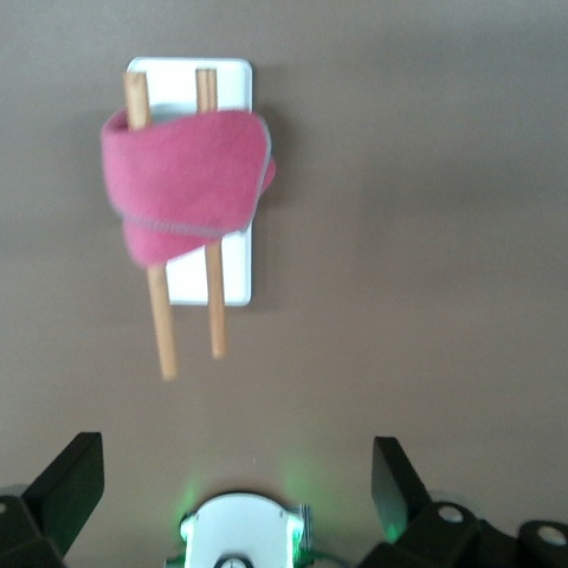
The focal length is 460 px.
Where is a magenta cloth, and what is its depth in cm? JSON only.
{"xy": [186, 178], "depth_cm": 31.1}
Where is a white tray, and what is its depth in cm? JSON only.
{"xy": [170, 73], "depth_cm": 39.2}
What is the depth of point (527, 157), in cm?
43.0
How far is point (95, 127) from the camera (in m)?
0.42
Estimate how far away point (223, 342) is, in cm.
41.2
